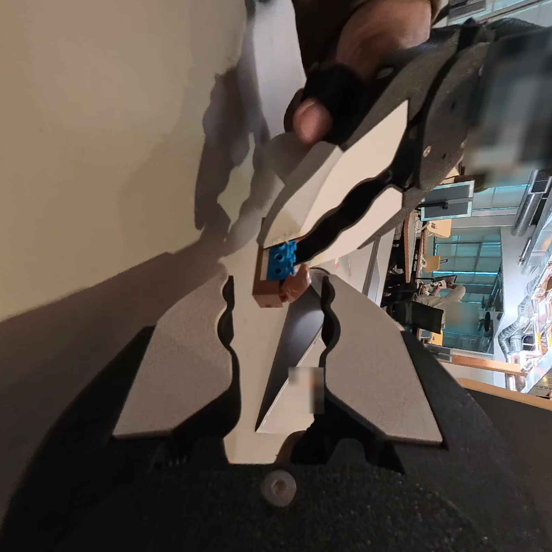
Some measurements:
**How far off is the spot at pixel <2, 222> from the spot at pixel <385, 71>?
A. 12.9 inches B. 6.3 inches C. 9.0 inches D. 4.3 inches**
B.

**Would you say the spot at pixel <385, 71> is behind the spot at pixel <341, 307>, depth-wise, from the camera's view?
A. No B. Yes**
B.

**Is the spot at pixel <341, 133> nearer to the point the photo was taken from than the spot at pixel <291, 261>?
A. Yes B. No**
A.

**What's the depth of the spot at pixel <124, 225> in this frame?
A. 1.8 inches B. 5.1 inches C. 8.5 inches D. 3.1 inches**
B.

